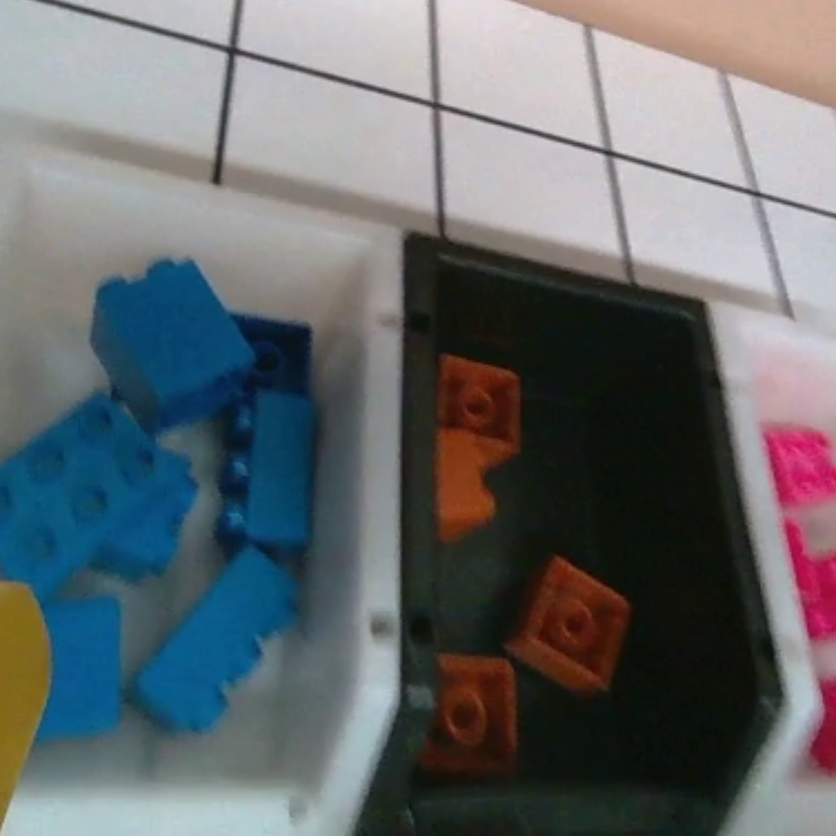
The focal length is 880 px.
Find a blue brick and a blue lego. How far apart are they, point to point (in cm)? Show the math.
Blue brick: pixel (38, 514), depth ~ 22.1 cm
Blue lego: pixel (172, 347), depth ~ 25.5 cm
Difference in the image plane ~ 4.7 cm
Depth difference = 25.5 - 22.1 = 3.4 cm
Straight-line distance = sqrt(difference in the image plane**2 + depth difference**2) = sqrt(4.7**2 + 3.4**2) = 5.8 cm
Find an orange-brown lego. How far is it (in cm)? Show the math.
Location: (568, 641)
Opposite edges: (551, 677), (598, 584)
Apparent size = sqrt((598 - 551)**2 + (677 - 584)**2) = 104 px
Real size ~ 3.5 cm
Depth = focal length * real size / apparent size = 880 * 3.5 / 104 = 29.6 cm
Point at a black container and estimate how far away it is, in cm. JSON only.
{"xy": [616, 485], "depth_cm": 34.0}
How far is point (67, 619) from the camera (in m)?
0.230
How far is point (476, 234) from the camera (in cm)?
40.3
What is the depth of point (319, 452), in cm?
28.1
